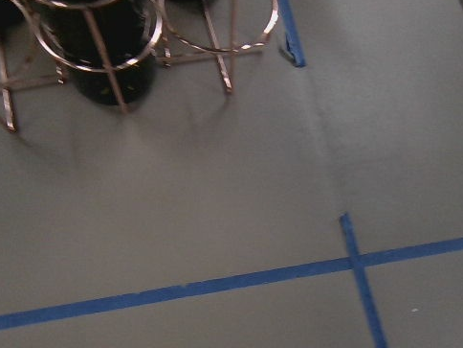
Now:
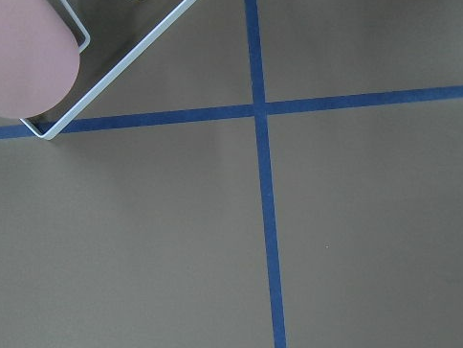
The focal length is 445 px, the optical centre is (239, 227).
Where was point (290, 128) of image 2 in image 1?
out of view
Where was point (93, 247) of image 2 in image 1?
out of view
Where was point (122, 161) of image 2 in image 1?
out of view
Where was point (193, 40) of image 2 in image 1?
out of view
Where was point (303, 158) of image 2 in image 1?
out of view
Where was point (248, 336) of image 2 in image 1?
out of view
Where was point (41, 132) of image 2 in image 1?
out of view
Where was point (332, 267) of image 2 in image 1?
out of view
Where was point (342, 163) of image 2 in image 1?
out of view
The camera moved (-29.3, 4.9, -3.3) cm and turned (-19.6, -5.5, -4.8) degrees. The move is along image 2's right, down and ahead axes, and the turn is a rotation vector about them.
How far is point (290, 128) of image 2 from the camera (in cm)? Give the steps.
Match in image 1: out of view, so can't triangulate
Depth by eye ≈ 36.0 cm
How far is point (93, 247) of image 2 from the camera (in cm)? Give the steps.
Match in image 1: out of view, so can't triangulate
Depth by eye ≈ 36.4 cm
